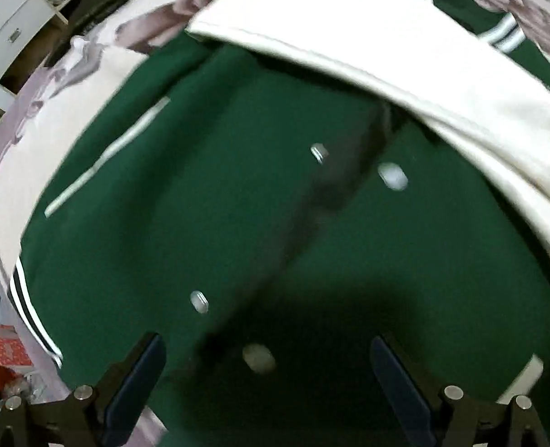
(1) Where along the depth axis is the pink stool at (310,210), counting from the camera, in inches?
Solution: not in frame
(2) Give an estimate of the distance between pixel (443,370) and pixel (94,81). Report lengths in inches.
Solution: 17.6 inches
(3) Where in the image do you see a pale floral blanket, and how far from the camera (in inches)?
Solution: (51,106), 11.6 inches
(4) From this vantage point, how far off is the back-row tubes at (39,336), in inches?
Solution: not in the image
